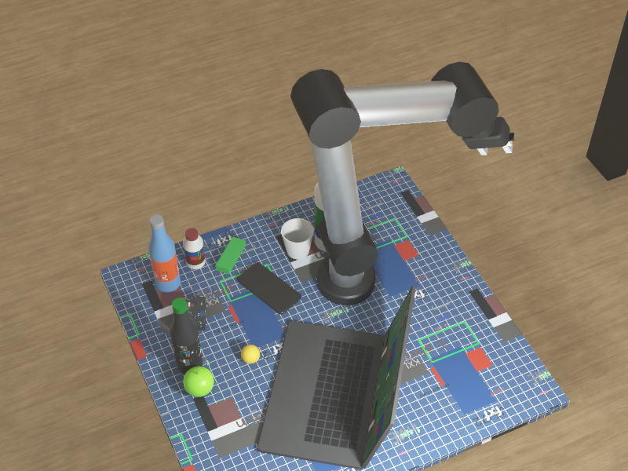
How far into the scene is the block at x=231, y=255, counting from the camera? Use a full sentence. In this image, the depth of the block at x=231, y=255 is roughly 2.51 m.
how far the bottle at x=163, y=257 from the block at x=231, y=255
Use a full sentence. Measured in 3D, the distance from the bottle at x=163, y=257 to the block at x=231, y=255 is 0.21 m.
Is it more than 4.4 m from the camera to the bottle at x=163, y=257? No
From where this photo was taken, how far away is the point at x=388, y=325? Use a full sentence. The camera is separated from the point at x=388, y=325 by 2.40 m.
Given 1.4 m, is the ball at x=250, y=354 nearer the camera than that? No
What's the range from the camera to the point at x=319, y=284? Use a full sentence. The estimated depth of the point at x=319, y=284 from the camera is 2.44 m.
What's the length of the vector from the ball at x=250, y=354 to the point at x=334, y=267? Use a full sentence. Measured in 3D, the distance from the ball at x=250, y=354 to the point at x=334, y=267 is 0.27 m.
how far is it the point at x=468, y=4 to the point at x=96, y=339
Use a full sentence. The 3D distance between the point at x=468, y=4 and the point at x=96, y=339 comes to 2.23 m.
